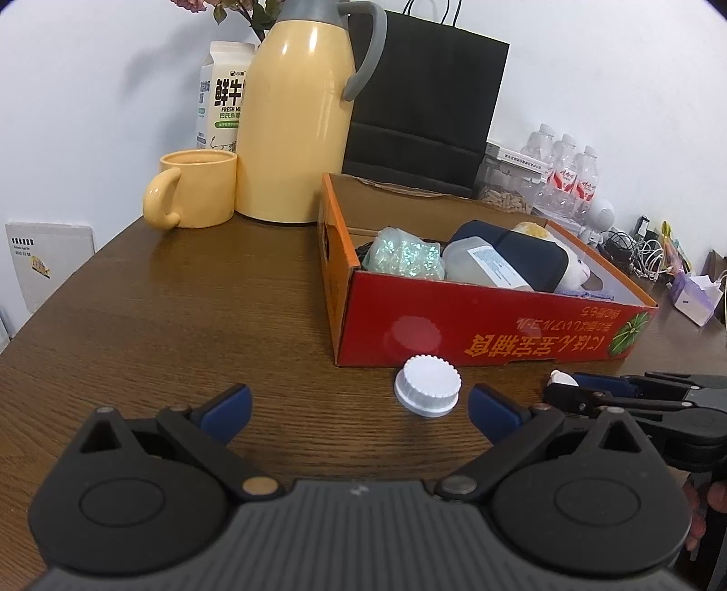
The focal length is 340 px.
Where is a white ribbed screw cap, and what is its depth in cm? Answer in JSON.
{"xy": [427, 392], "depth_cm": 18.9}
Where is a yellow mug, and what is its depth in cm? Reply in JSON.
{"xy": [196, 189], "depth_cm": 32.5}
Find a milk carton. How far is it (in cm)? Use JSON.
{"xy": [225, 91], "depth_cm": 37.2}
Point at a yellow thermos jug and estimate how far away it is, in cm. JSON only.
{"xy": [296, 118], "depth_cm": 33.1}
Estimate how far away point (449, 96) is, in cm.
44.5
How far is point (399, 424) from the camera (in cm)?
18.7
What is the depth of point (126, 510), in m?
0.042
